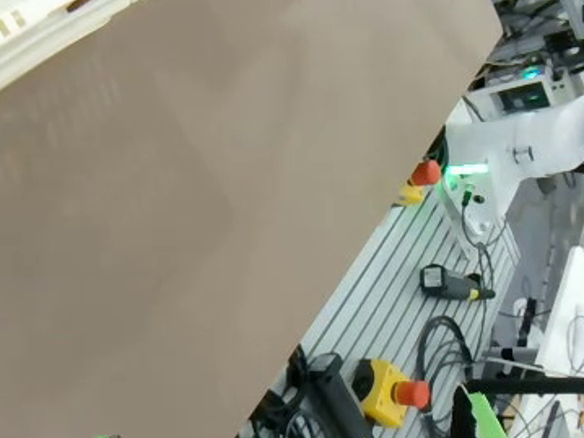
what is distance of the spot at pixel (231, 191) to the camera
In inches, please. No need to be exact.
20 inches
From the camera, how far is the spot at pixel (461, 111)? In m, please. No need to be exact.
1.12 meters
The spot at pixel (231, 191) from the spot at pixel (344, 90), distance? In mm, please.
214 millimeters
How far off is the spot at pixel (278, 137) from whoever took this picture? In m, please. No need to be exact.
0.57 meters
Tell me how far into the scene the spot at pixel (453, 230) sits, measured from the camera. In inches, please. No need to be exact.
42 inches
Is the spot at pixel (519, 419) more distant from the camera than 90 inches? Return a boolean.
false
